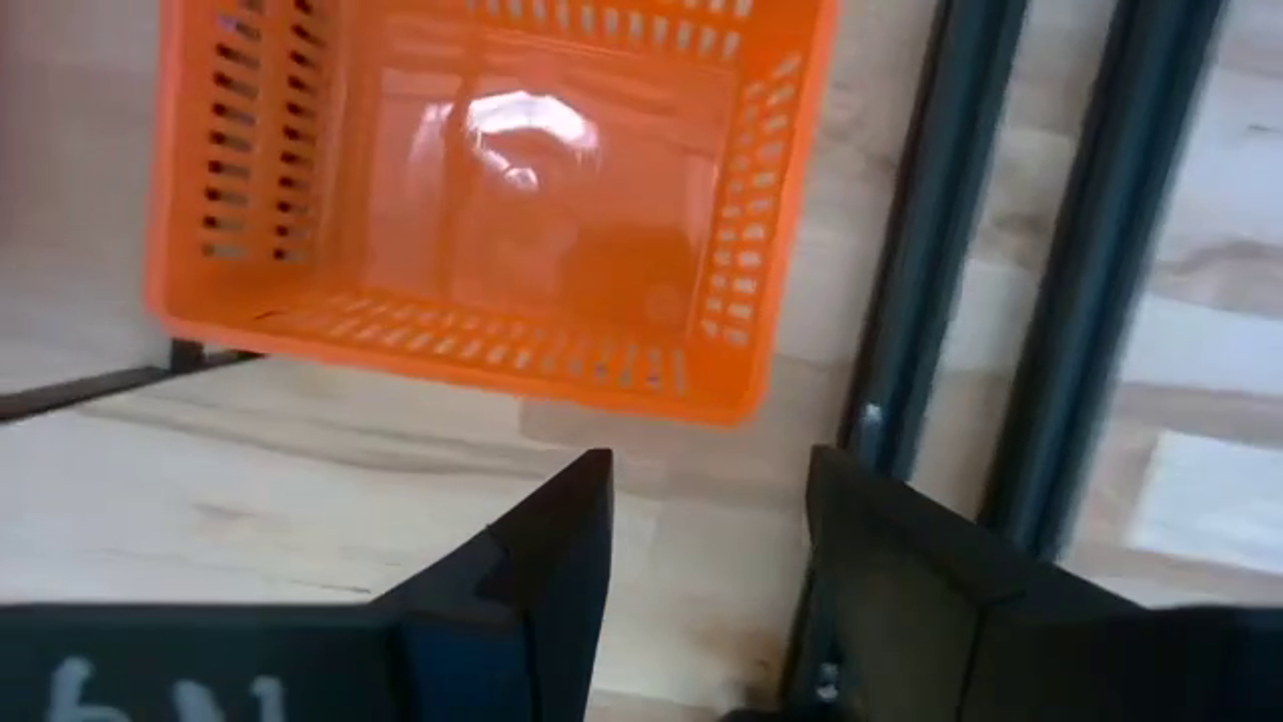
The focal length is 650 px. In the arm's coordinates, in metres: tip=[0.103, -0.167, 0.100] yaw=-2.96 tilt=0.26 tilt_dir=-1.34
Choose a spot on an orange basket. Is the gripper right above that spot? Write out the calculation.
Orange basket: pixel (478, 181)
Where the gripper would land: (698, 417)
Gap right in the picture ≈ -0.069 m
Gap up in the picture ≈ 0.068 m
Picture right, in the arm's axes = (cos(yaw), sin(yaw)) = (cos(-2.96), sin(-2.96)) = (-0.984, -0.181)
Picture up, in the arm's axes = (-sin(yaw), cos(yaw)) = (0.181, -0.984)
Move = gap right × picture right + gap up × picture up = -0.069 × (-0.984, -0.181) + 0.068 × (0.181, -0.984) = (0.080, -0.054) m
Goal = tip + move = (0.103, -0.167) + (0.080, -0.054) = (0.183, -0.221) m
Distance to move = √(0.080² + (-0.054)²) = 0.097 m
Lined up (within 0.02 m)? 0.097 ≥ 0.02, so no
